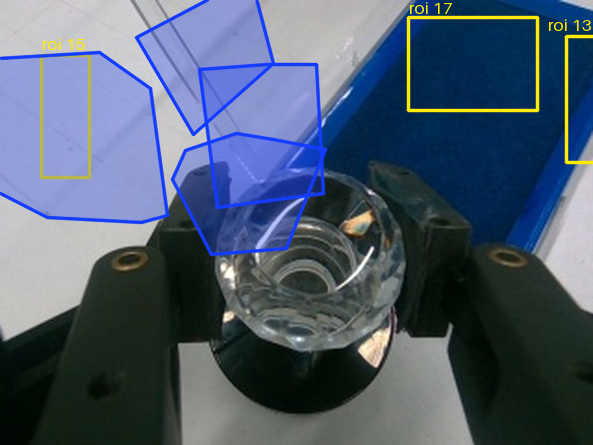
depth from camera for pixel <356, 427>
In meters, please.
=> About 0.120m
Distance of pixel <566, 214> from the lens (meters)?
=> About 0.147m
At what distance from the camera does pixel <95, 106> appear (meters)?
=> About 0.180m
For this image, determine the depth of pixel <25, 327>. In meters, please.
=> About 0.137m
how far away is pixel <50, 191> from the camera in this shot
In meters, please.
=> About 0.161m
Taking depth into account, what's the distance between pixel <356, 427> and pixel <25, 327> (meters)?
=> About 0.118m
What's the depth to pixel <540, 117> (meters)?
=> About 0.148m
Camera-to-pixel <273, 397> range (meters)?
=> About 0.122m
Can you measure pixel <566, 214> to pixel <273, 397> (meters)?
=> About 0.120m
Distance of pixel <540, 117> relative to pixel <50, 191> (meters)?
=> About 0.192m
